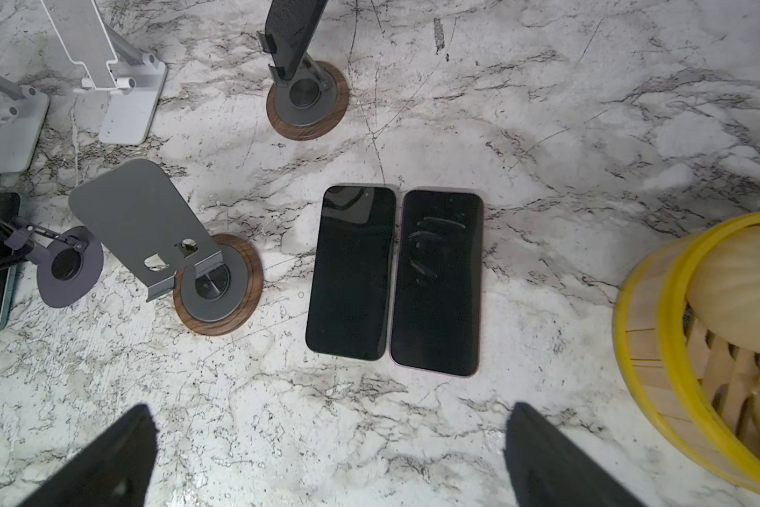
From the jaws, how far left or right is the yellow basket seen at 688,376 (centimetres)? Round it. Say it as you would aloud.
twenty-one centimetres to the right
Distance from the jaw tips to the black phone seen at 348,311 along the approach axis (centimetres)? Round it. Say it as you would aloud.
twenty centimetres
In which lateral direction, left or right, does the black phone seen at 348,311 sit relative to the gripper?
right
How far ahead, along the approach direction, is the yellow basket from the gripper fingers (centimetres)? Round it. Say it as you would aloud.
nine centimetres
